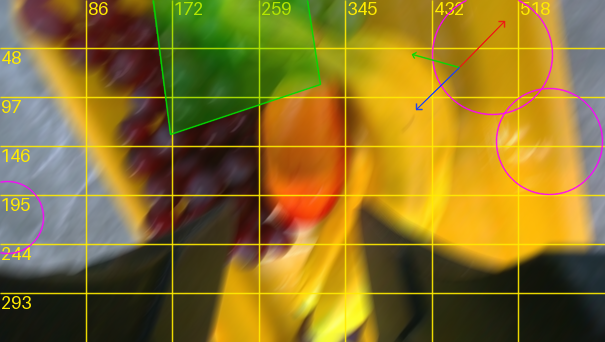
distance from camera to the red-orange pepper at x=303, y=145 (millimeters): 155
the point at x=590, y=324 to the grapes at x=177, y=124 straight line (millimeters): 174
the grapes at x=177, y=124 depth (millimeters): 168
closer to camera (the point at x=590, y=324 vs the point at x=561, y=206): point at x=590, y=324
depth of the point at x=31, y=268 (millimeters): 293
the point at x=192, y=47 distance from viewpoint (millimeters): 167
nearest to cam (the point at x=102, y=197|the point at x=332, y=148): point at x=332, y=148
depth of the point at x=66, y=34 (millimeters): 159
